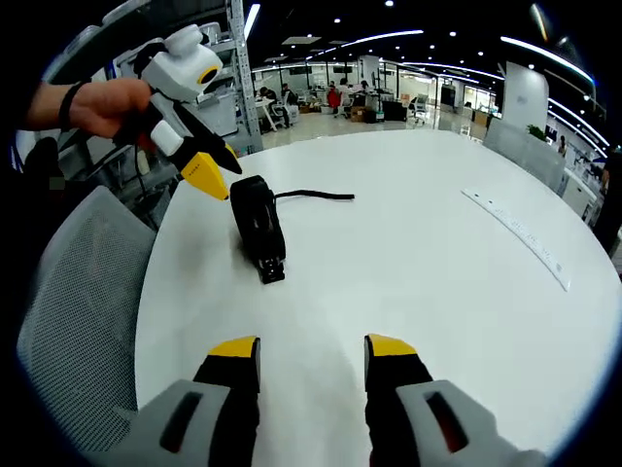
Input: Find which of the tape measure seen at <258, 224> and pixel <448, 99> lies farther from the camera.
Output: Pixel <448, 99> is farther.
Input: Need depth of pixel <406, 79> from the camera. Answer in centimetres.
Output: 374.2 cm or so.
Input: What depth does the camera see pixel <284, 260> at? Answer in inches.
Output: Roughly 9.4 in.
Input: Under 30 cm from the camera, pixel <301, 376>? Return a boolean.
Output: True
